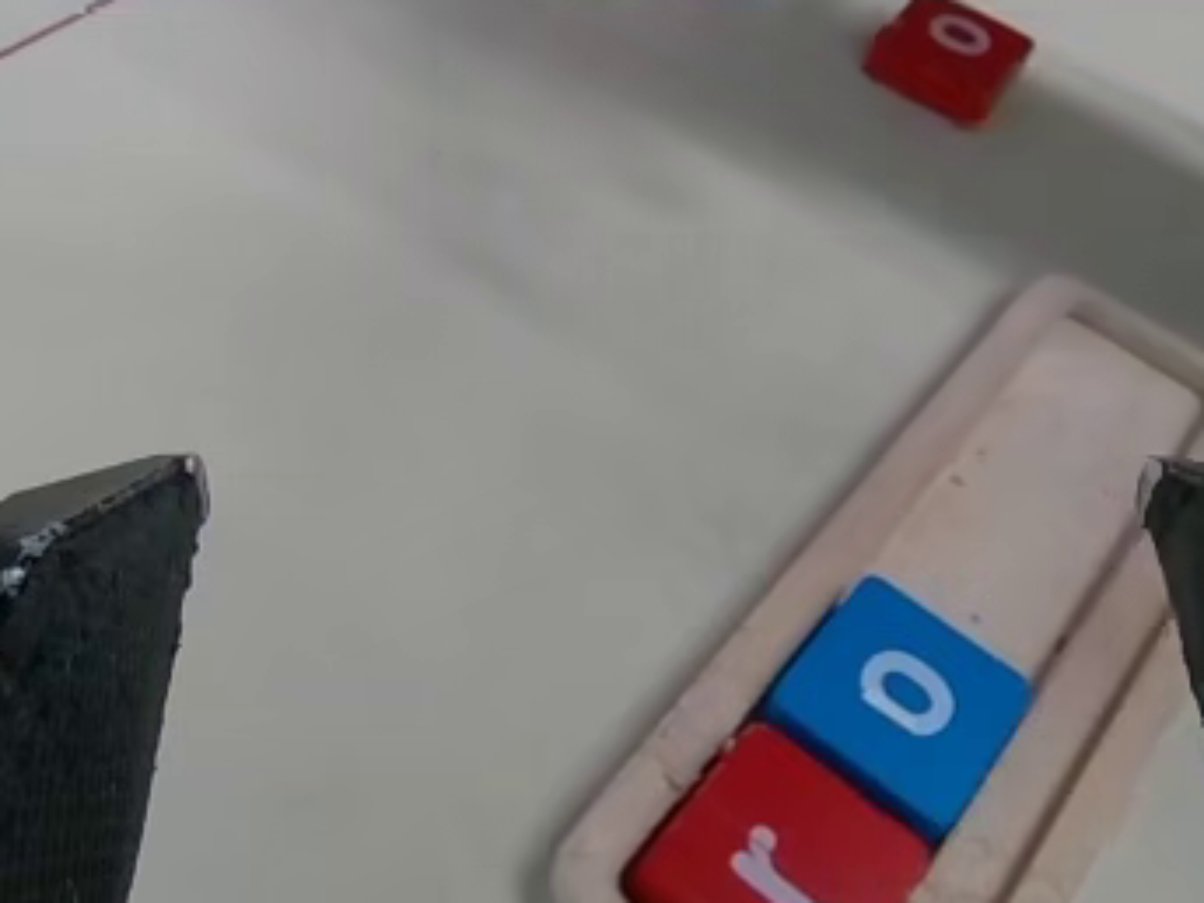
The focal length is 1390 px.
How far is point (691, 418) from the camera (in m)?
0.238
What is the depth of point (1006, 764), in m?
0.201
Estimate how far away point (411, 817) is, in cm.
18.5
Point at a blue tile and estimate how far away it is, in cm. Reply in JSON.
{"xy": [887, 698], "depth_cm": 20.0}
